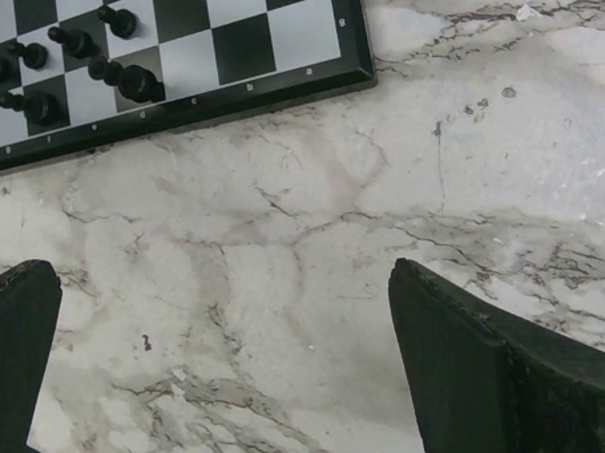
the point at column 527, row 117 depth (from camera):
27.5 cm
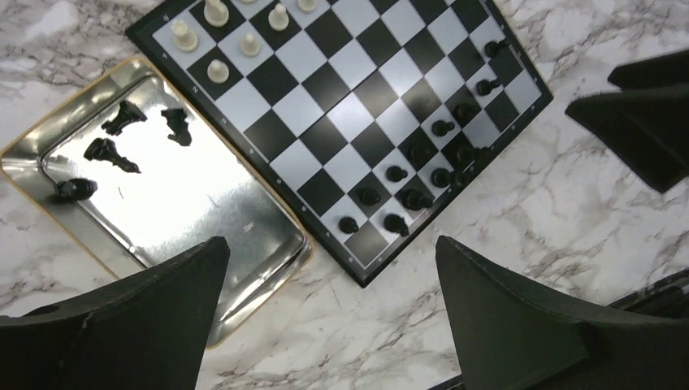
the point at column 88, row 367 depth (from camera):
6.8 cm
